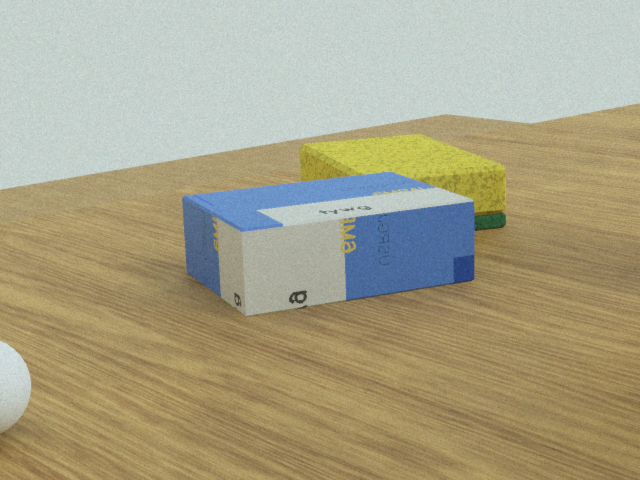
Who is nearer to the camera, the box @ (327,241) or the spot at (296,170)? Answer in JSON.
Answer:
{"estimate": "box @ (327,241)"}
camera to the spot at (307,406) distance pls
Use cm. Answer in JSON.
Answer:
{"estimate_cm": 31.9}
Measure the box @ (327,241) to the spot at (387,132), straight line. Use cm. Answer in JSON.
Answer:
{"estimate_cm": 595.6}
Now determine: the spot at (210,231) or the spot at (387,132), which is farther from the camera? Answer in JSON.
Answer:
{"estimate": "spot at (387,132)"}
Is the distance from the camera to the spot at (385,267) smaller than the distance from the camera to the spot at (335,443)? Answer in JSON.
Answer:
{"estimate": false}
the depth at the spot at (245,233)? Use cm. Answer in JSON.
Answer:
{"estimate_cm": 39.0}
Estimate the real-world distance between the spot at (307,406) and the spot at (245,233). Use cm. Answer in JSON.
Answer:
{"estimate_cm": 8.7}
